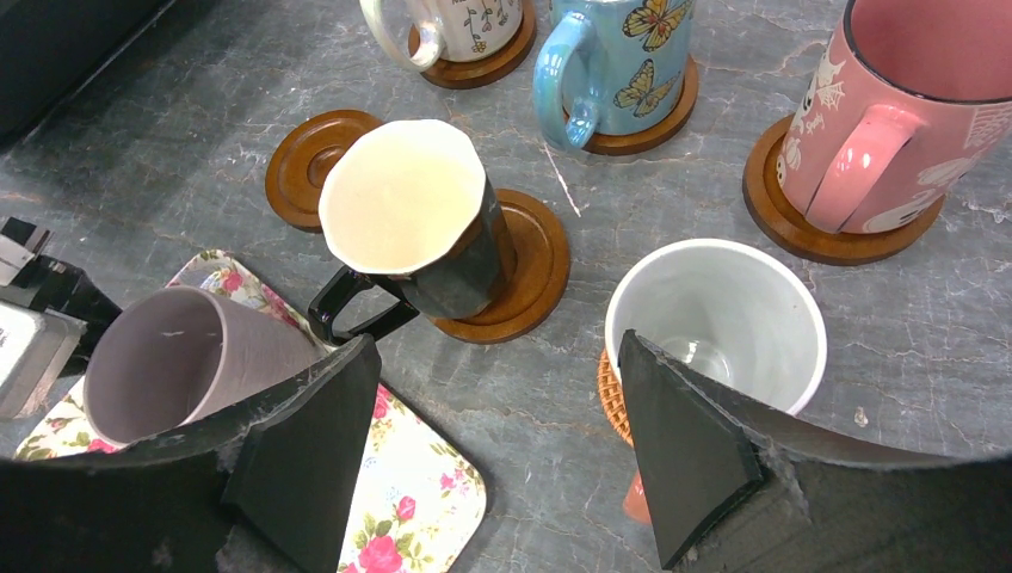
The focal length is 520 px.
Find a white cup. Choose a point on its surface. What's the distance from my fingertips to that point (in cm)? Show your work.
Where the fingertips would meet: at (498, 346), depth: about 15.0 cm
White cup: at (711, 299), depth: about 25.0 cm
Ahead = object depth - fingertip depth = 25.0 - 15.0 = 10.0 cm
Right of the fingertips: about 10.3 cm
Down from the fingertips: about -1.1 cm
Straight-line distance = sqrt(ahead^2 + right^2 + down^2) = sqrt(10.0^2 + 10.3^2 + (-1.1)^2) = 14.4 cm
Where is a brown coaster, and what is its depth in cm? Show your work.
Position in the image: (525, 303)
Opposite edges: (479, 343), (546, 208)
Apparent size = sqrt((546 - 479)^2 + (343 - 208)^2) = 151 px
True size: about 10.0 cm
Depth = focal length * true size / apparent size = 520 * 10.0 / 151 = 34.4 cm
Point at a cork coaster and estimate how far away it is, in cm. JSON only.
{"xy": [451, 74], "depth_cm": 41.3}
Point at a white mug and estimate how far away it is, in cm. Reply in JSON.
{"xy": [466, 26], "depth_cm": 38.1}
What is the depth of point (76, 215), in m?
0.46
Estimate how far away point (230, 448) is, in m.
0.07
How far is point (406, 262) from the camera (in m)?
0.23
